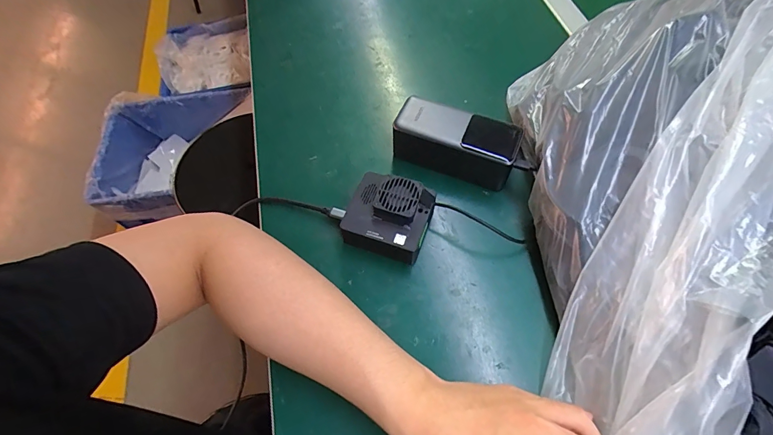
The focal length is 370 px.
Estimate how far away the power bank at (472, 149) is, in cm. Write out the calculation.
Opposite edges: (392, 126), (534, 168)
Actual size: about 16.3 cm
Apparent size = sqrt((534 - 392)^2 + (168 - 126)^2) = 148 px
Depth = focal length * actual size / apparent size = 370 * 16.3 / 148 = 40.8 cm
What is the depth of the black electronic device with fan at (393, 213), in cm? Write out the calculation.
Opposite edges: (349, 202), (427, 228)
Actual size: about 8.1 cm
Apparent size = sqrt((427 - 349)^2 + (228 - 202)^2) = 82 px
Depth = focal length * actual size / apparent size = 370 * 8.1 / 82 = 36.5 cm
